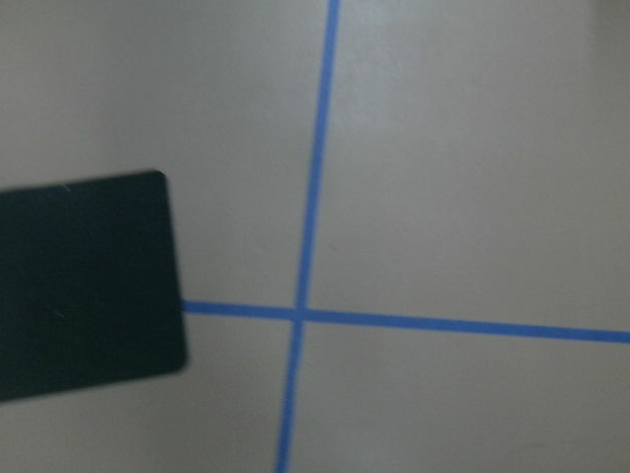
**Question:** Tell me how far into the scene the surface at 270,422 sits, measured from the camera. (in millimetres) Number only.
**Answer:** 356

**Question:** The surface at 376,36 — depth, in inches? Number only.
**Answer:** 15.1

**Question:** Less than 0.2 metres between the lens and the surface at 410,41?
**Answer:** No.

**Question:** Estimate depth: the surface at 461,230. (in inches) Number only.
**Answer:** 15.0

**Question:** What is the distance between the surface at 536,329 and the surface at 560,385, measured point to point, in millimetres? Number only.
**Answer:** 50

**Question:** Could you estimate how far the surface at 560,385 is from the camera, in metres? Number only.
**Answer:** 0.383

